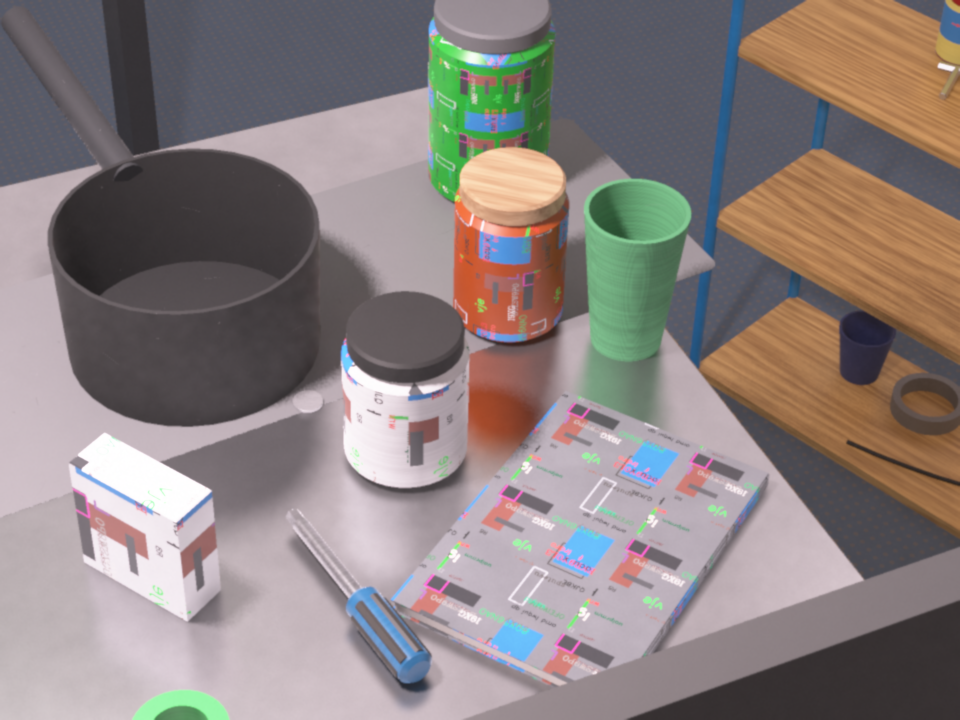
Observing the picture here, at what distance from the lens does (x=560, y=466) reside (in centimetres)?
123.3

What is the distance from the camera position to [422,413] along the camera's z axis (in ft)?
3.88

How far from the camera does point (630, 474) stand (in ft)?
4.03

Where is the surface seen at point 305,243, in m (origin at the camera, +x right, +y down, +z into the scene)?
(-0.114, -0.076, 1.319)

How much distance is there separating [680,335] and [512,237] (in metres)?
1.54

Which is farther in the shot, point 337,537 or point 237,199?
point 237,199

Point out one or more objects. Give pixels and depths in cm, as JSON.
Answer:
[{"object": "pot", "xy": [177, 261], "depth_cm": 138.2}, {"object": "screwdriver", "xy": [370, 611], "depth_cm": 112.7}]

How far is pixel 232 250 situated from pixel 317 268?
0.12 meters

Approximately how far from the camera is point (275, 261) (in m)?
1.36

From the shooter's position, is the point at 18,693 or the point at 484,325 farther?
the point at 484,325

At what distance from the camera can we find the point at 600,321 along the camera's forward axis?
1308mm

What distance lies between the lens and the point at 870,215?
255.6 cm

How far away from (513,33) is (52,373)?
0.38 metres

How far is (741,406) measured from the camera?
2.68 meters

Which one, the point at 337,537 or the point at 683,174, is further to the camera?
the point at 683,174

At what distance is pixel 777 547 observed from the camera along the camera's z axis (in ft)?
3.94

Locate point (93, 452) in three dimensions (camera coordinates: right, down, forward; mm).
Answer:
(-217, 52, 1130)

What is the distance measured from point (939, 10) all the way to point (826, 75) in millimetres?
1202
